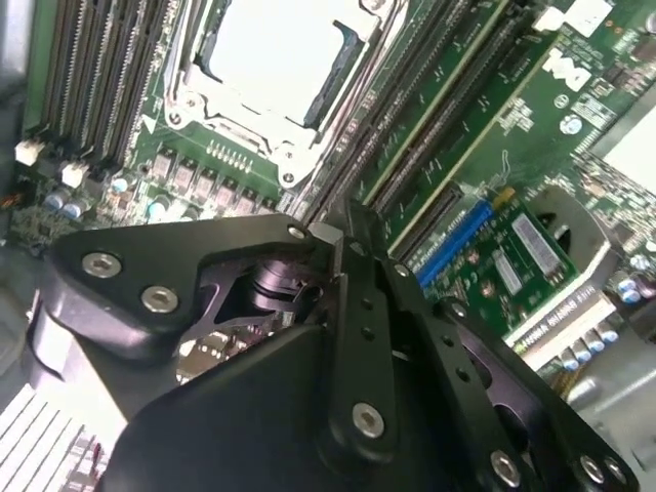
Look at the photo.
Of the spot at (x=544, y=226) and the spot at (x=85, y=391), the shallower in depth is the spot at (x=85, y=391).
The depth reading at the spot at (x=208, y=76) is 16 cm.
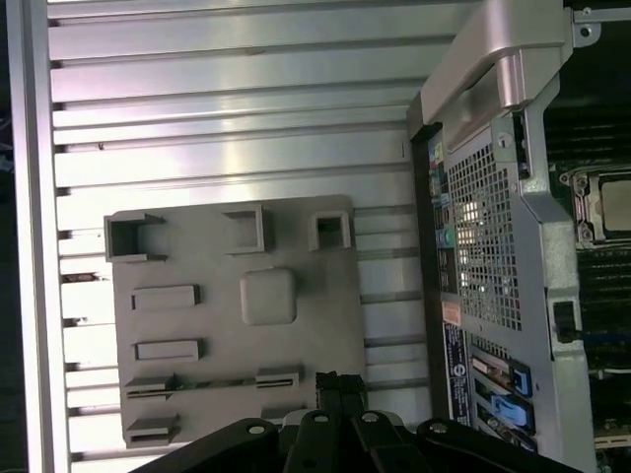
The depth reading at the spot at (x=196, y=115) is 36 cm.
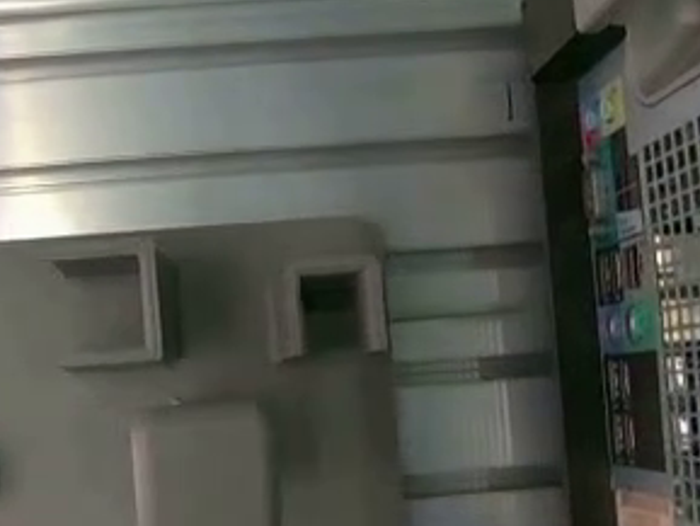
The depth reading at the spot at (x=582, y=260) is 34 cm.
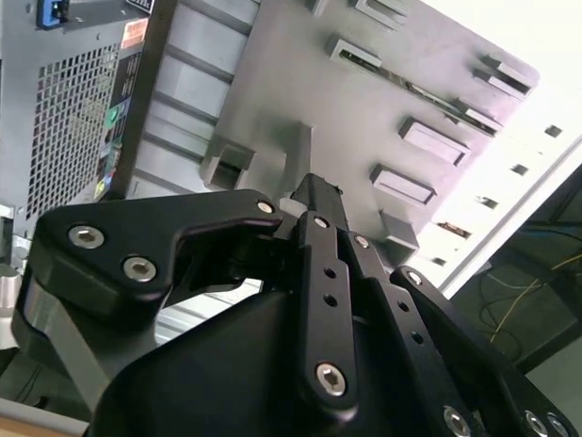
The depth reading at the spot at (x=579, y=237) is 129 cm.
